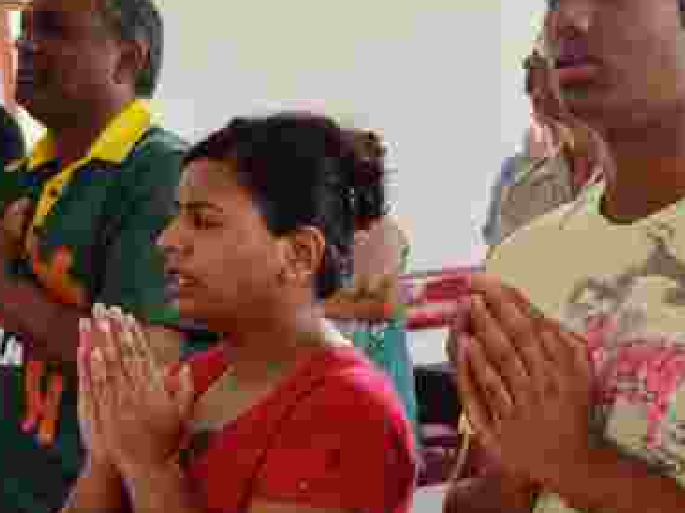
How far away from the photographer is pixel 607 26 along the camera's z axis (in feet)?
3.51

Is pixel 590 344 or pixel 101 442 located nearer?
pixel 590 344

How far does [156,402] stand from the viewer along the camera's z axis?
1.49 meters

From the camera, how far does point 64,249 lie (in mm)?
1985

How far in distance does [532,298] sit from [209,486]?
52 cm

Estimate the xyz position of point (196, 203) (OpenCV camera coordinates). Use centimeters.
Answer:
(-16, -6, 162)

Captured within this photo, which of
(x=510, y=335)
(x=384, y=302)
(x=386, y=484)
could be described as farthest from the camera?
(x=384, y=302)

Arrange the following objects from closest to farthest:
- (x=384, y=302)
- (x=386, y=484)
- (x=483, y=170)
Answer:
(x=386, y=484) → (x=384, y=302) → (x=483, y=170)

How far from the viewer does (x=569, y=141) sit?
8.71ft

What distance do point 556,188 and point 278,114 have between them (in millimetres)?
1257

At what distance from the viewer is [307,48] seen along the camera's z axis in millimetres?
4860

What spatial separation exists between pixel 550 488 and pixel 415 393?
11.2 feet

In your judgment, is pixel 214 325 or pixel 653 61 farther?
pixel 214 325

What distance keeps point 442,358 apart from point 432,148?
29.4 inches

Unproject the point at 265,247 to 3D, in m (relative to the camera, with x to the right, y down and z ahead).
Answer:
(-0.08, -0.01, 1.61)

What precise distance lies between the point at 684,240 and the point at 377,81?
3.99 m

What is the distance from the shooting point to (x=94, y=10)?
207 centimetres

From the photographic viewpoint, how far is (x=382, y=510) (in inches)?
58.8

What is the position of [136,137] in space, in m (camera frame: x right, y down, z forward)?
(-0.27, -0.16, 2.03)

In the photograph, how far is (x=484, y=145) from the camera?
17.2 feet

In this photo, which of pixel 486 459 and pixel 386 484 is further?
pixel 386 484

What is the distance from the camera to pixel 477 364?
1.06 metres

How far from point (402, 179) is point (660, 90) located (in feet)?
13.0
